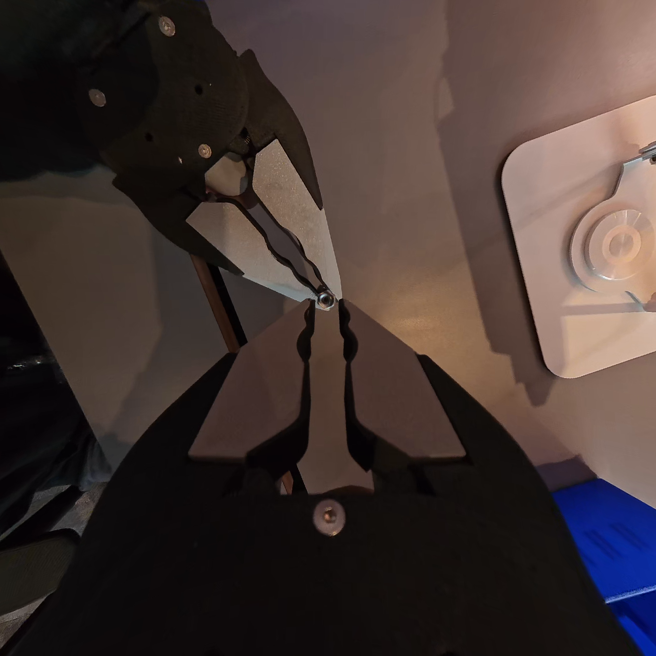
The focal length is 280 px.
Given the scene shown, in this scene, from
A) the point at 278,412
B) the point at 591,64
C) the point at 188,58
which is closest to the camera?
the point at 278,412

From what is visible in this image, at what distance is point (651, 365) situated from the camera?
0.278m

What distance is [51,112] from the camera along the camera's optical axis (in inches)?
7.11

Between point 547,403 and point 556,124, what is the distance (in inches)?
10.28

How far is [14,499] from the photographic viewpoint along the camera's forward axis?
13.57 inches

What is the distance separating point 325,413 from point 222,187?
21.5cm

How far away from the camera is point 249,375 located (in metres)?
0.086

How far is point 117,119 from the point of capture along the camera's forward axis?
119 mm

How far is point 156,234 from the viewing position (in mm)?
250

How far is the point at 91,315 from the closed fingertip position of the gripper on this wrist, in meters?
0.246

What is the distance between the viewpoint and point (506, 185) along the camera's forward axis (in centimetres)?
24.7

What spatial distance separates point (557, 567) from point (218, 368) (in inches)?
3.54

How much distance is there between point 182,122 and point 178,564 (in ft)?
0.520

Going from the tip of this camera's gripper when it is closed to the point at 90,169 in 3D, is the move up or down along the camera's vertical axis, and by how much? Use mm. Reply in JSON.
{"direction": "up", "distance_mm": 124}

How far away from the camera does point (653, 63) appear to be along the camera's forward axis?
0.778 feet

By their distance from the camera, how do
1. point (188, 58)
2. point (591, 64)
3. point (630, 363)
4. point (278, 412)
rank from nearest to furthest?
point (278, 412) → point (188, 58) → point (591, 64) → point (630, 363)

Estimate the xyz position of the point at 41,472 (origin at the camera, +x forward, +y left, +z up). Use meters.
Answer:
(0.375, 0.391, -0.197)

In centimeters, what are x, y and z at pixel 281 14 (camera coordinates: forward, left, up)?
(22.6, 3.8, 25.8)

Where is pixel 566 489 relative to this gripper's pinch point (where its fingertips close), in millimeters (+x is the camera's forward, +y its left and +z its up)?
(139, -254, -186)

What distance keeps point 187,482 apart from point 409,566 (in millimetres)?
46

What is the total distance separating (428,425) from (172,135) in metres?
0.158

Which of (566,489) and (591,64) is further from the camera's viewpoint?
(566,489)

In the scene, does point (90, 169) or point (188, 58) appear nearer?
point (188, 58)

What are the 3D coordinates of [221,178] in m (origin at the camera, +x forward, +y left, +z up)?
(0.155, 0.060, 0.084)

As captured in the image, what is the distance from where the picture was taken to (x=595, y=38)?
0.766 feet

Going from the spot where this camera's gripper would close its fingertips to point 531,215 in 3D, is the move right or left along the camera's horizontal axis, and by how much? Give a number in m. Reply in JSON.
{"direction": "right", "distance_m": 0.186}

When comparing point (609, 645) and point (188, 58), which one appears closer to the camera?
point (609, 645)
